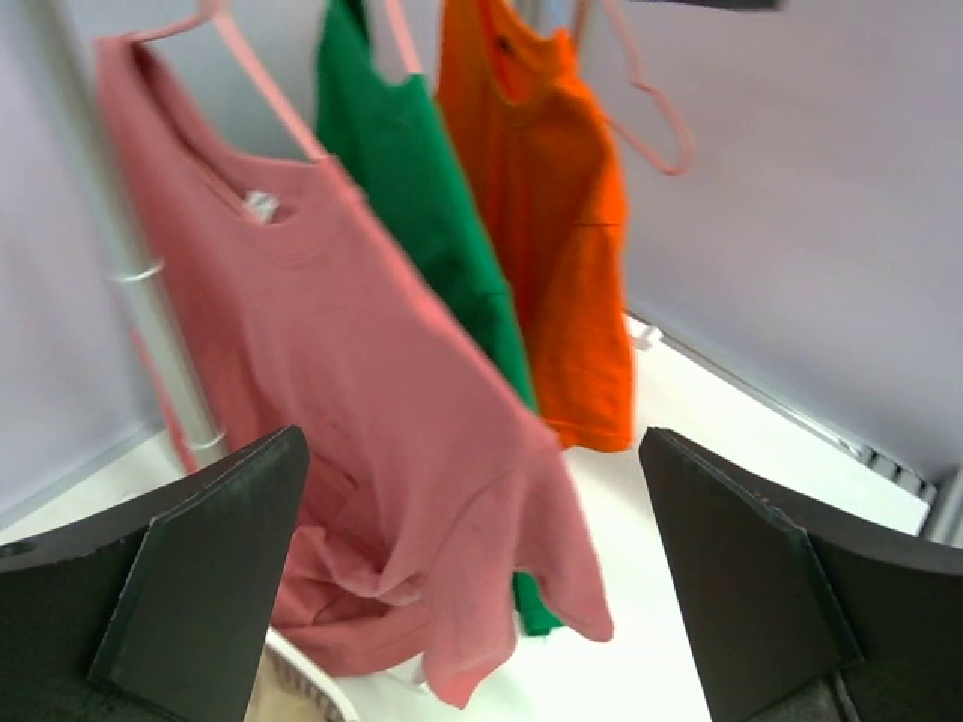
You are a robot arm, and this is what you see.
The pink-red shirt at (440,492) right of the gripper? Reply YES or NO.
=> NO
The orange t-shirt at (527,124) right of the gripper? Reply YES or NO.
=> YES
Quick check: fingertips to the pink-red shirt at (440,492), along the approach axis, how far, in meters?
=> roughly 0.068 m
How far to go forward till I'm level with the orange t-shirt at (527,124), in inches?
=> roughly 11.4 in
